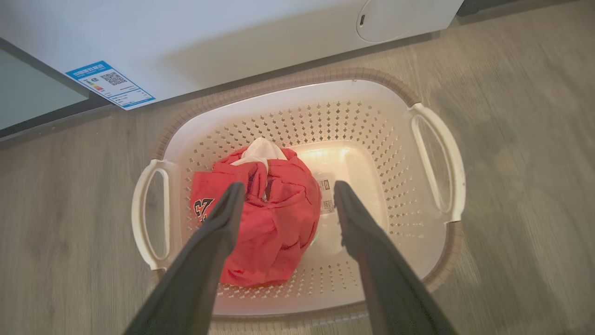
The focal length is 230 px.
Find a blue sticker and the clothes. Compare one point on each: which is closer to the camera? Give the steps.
Blue sticker: pixel (110, 84), depth ≈ 35.6 cm
Clothes: pixel (274, 218), depth ≈ 22.6 cm
Compare the depths: 22.6 < 35.6
Answer: clothes
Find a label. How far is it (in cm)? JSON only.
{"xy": [326, 196], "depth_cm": 34.9}
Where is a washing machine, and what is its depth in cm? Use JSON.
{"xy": [232, 41], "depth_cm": 32.3}
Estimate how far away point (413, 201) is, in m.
0.252
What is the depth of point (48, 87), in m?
0.333
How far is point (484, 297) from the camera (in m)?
0.296
